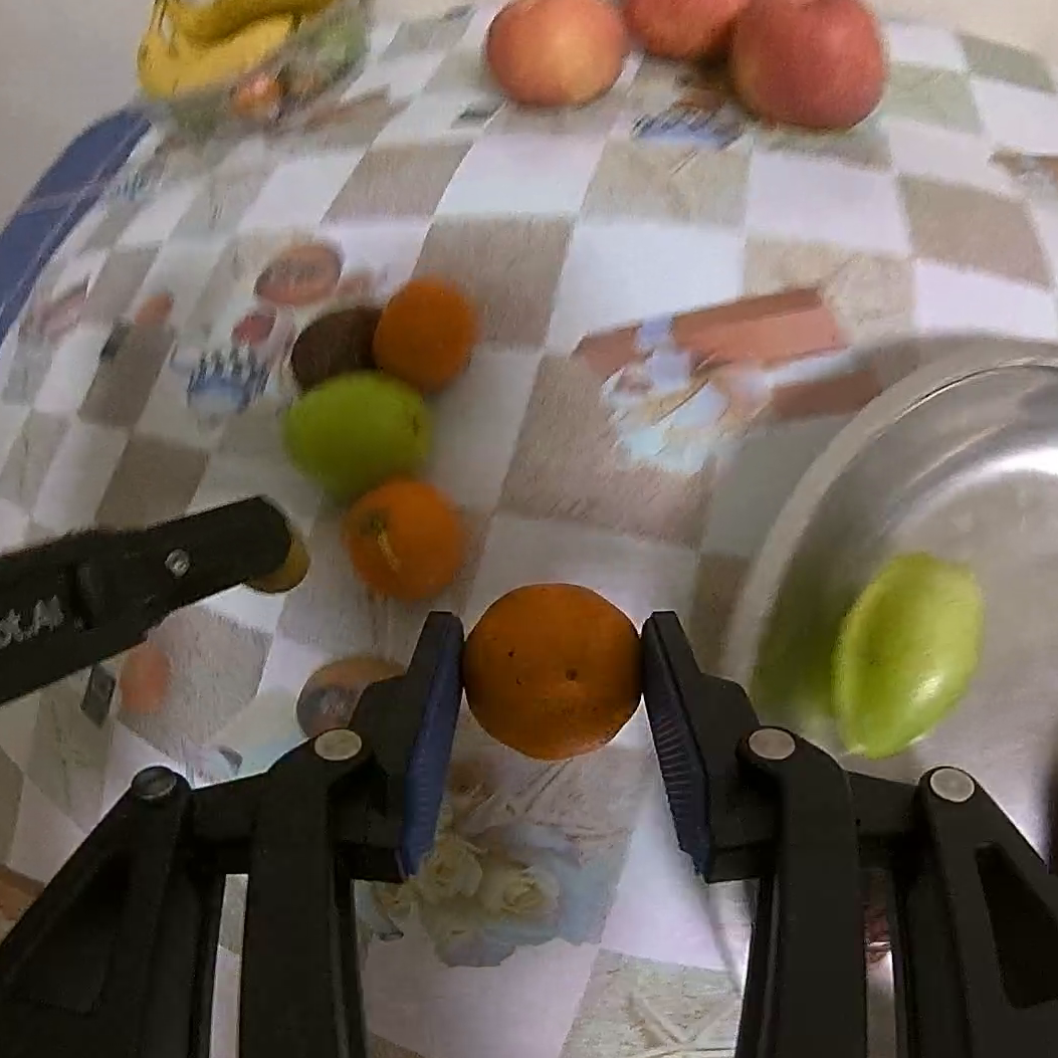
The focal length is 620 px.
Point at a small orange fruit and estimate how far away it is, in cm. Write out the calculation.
Position in the image: (428, 323)
Edge pixels: (403, 380), (451, 285)
Size in the image = √((451 - 403)² + (380 - 285)²) = 106 px
Real size ≈ 3.6 cm
Distance = focal length × real size / size in the image = 620 × 3.6 / 106 = 21.1 cm
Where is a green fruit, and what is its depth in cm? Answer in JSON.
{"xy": [913, 631], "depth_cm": 12.3}
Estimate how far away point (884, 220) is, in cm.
20.3
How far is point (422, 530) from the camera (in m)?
0.17
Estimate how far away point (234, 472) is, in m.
0.23
